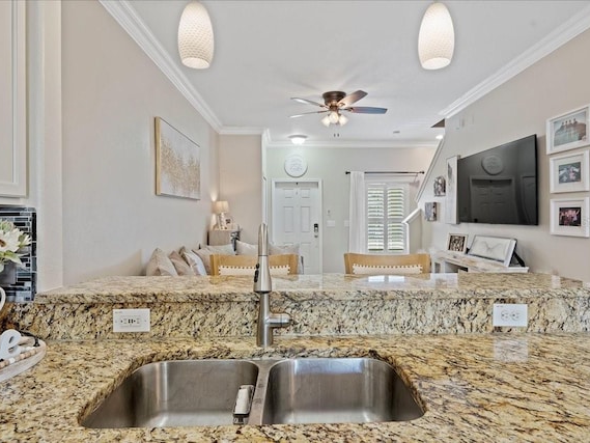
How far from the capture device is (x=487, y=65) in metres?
3.45

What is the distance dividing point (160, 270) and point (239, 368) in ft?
5.53

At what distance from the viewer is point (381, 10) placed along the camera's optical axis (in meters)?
2.51

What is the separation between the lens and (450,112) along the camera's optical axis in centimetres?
481

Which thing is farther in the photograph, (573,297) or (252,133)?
(252,133)

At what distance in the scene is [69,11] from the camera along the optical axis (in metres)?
1.91

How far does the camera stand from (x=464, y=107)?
448cm

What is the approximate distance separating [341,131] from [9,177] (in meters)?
5.25

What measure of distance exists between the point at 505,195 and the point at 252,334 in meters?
3.36

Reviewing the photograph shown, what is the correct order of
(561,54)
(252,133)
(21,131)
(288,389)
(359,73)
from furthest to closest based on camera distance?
(252,133) → (359,73) → (561,54) → (21,131) → (288,389)

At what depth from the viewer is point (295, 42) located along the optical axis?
2946 millimetres

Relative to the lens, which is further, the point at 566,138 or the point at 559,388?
the point at 566,138

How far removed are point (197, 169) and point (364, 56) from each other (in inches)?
90.2

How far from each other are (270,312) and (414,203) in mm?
6287

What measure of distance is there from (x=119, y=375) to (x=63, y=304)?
398mm

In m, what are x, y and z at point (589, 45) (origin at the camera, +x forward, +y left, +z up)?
(2.60, -2.13, 1.27)

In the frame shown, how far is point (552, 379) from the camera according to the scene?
852mm

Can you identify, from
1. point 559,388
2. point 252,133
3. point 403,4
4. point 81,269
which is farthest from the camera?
point 252,133

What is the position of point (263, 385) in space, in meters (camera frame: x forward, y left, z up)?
(0.95, 0.08, -0.43)

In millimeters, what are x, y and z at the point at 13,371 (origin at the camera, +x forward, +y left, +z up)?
(926, 701, -376)

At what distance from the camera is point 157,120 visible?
309 centimetres

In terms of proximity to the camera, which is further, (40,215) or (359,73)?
(359,73)

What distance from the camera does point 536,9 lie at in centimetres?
252
